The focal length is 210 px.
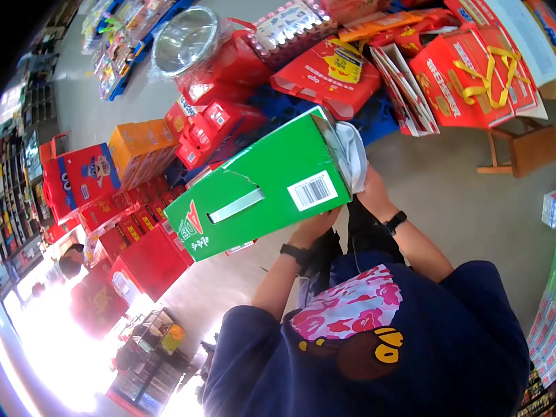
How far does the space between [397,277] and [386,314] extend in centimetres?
9.5

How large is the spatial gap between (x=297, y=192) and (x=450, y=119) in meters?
0.694

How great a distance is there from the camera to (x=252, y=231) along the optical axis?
1.099ft

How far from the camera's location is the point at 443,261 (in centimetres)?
31.6

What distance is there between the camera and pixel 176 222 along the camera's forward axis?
1.253 feet

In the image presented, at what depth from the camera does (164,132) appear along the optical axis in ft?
3.454

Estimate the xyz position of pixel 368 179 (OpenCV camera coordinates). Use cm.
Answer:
(19.3, -6.6, 43.1)

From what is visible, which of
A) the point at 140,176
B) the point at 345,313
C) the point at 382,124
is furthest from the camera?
the point at 140,176

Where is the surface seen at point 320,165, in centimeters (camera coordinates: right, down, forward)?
(5.3, -5.5, 26.2)

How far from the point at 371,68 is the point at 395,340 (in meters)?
0.996

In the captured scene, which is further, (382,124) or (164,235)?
(382,124)

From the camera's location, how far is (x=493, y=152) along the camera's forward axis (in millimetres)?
647

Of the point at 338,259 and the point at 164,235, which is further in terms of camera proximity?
the point at 164,235

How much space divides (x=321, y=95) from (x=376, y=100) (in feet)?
1.369

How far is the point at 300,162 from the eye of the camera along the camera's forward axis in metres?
0.269

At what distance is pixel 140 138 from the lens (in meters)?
0.862

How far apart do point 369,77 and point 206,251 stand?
2.879 feet

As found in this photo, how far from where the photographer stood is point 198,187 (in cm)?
33.4

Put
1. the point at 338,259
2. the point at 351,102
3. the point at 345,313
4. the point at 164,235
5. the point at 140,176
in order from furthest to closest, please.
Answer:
the point at 140,176 → the point at 164,235 → the point at 351,102 → the point at 338,259 → the point at 345,313

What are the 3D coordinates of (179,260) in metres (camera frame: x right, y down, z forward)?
(-0.366, 0.183, 0.707)

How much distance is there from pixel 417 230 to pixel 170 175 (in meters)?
1.559

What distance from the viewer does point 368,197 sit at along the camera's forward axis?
42.1cm
